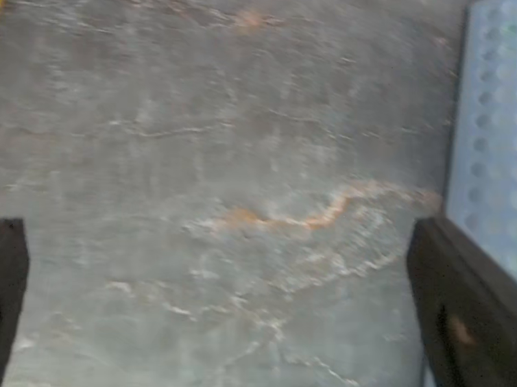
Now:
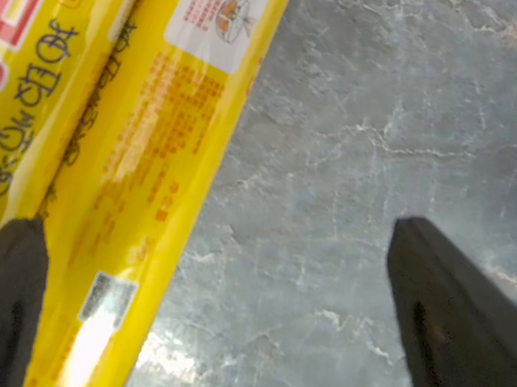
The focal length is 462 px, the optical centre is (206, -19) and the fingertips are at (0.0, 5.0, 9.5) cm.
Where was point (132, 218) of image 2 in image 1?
out of view
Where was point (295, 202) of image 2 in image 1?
[65, 194]
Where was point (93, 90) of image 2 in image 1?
out of view
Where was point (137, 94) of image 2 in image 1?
out of view
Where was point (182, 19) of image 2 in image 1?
out of view
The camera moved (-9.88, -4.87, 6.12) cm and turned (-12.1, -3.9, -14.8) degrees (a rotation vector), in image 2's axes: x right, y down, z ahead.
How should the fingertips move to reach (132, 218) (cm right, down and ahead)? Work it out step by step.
Same point in image 1: out of view, so can't triangulate
Estimated depth ≈ 10.3 cm
Right of the camera ≈ -1.6 cm
Down from the camera ≈ 5.0 cm
From the fingertips = (right, down, depth) - fingertips = (-1.6, 5.0, 10.3) - (0.0, 5.0, 9.5) = (-1.6, 0.0, 0.8) cm
Would the fingertips close on that exact spot? maybe
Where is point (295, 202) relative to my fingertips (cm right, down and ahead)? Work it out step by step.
Same point in image 1: (65, 194)
Lens distortion: small
Without the rotation = (65, 194) rotated by (12.1, 3.9, 14.8) degrees = (73, 48)
Shift in x = 73 - 295 = -222 px
Pixels from centre = 73 - 206 = -133 px
Depth = (focal length * move right - pixels from centre * move ahead) / shift = (462 * (-9.88) - (-133) * 6.12) / (-222) = (-4564.56 - (-813.96)) / (-222) = -3750.6 / (-222) = 16.9 cm
Right of the camera ≈ 3.3 cm
Down from the camera ≈ 7.6 cm
From the fingertips = (right, down, depth) - fingertips = (3.3, 7.6, 16.9) - (0.0, 5.0, 9.5) = (3.3, 2.6, 7.4) cm
Would the fingertips close on that exact spot? no
